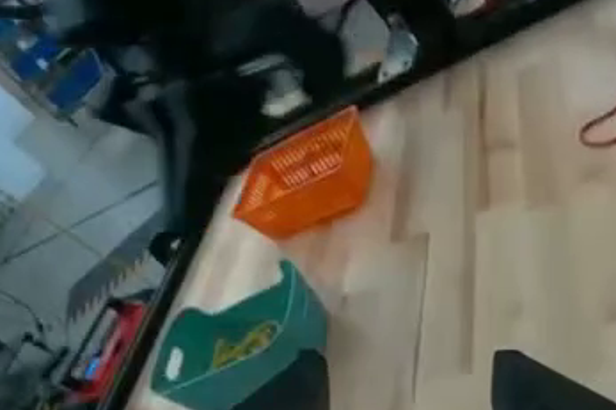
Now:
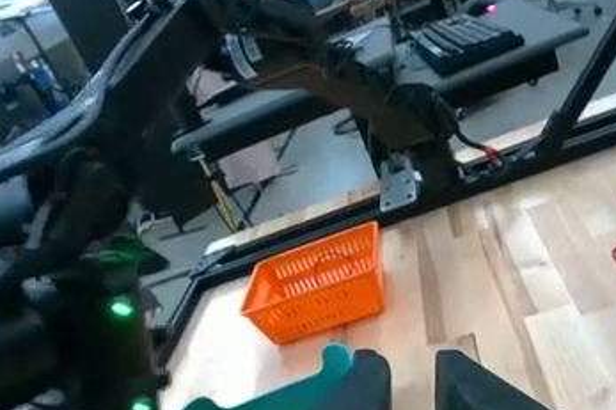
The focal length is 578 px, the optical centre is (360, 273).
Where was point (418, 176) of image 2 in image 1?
[413, 38]
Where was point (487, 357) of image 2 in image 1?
[433, 259]
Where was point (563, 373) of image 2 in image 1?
[491, 285]
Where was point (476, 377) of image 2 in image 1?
on the gripper
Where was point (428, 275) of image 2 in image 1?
[408, 161]
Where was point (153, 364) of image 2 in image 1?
moved
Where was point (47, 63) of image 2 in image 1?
out of view
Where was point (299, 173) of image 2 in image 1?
out of view
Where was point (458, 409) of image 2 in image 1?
on the gripper
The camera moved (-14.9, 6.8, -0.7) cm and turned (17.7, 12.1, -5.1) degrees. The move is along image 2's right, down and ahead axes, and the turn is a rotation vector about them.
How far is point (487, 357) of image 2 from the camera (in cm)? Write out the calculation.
Match in image 1: (433, 259)
Lens distortion: small
With the camera's turn undone = (433, 259) rotated by (-17.7, -12.1, 5.1) degrees = (303, 444)
Parallax in x = 303 - 487 = -184 px
Pixels from centre = 303 - 360 = -57 px
Depth = (focal length · move right - pixels from centre · move ahead) / parallax = (578 · (-14.9) - (-57) · (-0.7)) / (-184) = (-8612.2 - 39.9) / (-184) = -8652.1 / (-184) = 47.0 cm
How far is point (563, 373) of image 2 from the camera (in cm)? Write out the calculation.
Match in image 1: (491, 285)
Lens distortion: small
With the camera's turn undone = (491, 285) rotated by (-17.7, -12.1, 5.1) degrees = (360, 475)
Parallax in x = 360 - 563 = -203 px
Pixels from centre = 360 - 360 = 0 px
Depth = (focal length · move right - pixels from centre · move ahead) / parallax = (578 · (-14.9) - 0 · (-0.7)) / (-203) = (-8612.2 - 0) / (-203) = -8612.2 / (-203) = 42.4 cm
